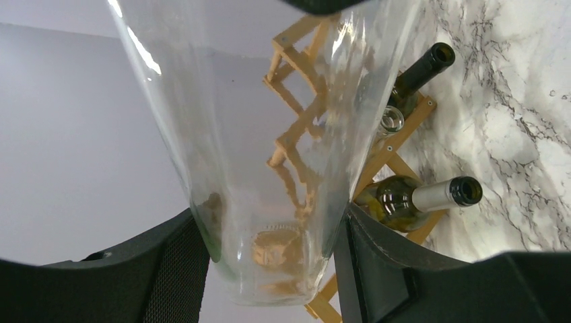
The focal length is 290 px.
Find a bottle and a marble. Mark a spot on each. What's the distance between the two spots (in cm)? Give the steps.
Bottle: pixel (399, 202), depth ≈ 34.8 cm
Marble: pixel (492, 137), depth ≈ 33.5 cm
Offset across the image ≈ 12.9 cm
Depth offset = 34.8 − 33.5 = 1.3 cm
Distance = √(offset across the image² + depth offset²) = √(12.9² + 1.3²) = 13.0 cm
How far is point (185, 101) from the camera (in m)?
0.070
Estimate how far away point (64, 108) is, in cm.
63.0
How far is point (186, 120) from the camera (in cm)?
7.4
